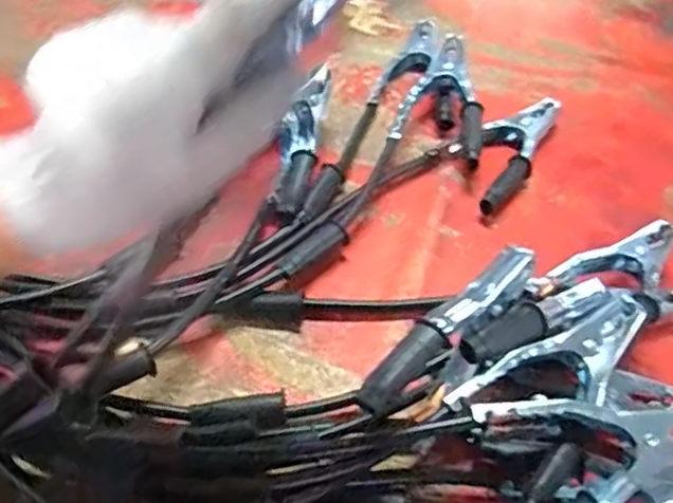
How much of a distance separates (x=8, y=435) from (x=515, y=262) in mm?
307

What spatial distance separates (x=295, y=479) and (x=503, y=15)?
0.590 meters

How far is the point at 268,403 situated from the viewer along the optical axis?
0.422 meters

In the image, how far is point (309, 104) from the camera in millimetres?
566

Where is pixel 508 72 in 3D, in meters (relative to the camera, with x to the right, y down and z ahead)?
(0.174, -0.181, 0.680)

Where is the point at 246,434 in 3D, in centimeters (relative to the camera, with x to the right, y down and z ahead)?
(-5.3, 10.8, 39.7)

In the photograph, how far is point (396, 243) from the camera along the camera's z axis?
0.538 meters

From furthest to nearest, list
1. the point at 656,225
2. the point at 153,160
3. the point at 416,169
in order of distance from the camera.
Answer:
1. the point at 416,169
2. the point at 656,225
3. the point at 153,160

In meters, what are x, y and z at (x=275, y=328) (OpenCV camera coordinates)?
(-0.044, 0.055, 0.482)

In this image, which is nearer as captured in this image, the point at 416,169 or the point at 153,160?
the point at 153,160

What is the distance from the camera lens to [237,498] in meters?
0.372

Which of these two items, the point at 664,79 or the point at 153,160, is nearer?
the point at 153,160

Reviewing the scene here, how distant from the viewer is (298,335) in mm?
480

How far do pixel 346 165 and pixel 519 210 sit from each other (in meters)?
0.153

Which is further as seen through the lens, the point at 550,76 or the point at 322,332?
the point at 550,76

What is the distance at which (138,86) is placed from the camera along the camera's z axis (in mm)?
252

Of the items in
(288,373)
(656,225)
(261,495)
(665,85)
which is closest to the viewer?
(261,495)

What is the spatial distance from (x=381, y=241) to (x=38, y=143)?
0.313 metres

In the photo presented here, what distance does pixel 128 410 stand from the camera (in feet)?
1.365

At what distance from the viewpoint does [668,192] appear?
582 millimetres

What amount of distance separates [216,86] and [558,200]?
39.2 centimetres

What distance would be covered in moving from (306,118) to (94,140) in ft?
1.065

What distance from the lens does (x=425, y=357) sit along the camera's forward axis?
0.371 meters
